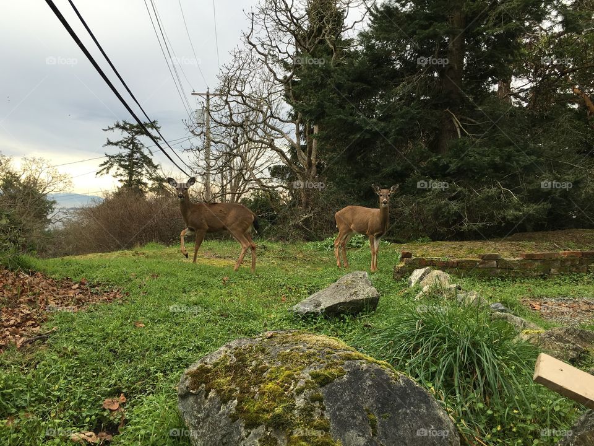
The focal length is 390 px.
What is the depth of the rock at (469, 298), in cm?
477.3
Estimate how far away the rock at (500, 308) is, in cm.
546.1
